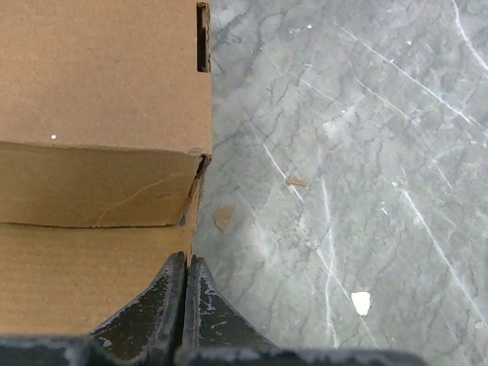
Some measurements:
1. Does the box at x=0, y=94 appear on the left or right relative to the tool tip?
left
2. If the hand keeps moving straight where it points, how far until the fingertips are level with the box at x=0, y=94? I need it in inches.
about 1.0 inches
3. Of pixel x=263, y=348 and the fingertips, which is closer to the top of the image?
the fingertips
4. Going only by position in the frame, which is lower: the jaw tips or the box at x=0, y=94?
the jaw tips
